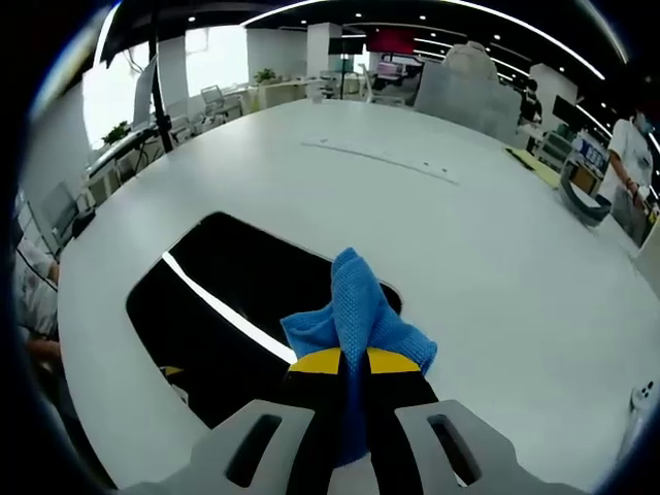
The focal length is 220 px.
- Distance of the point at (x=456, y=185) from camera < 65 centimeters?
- yep
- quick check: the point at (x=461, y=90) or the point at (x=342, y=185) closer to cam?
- the point at (x=342, y=185)
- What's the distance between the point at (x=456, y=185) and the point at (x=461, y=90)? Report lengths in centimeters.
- 74.6 centimeters
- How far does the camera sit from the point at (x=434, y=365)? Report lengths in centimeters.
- 12.5 centimeters
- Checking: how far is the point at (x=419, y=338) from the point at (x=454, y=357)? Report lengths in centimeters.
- 4.7 centimeters
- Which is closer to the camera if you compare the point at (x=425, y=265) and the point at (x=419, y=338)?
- the point at (x=419, y=338)
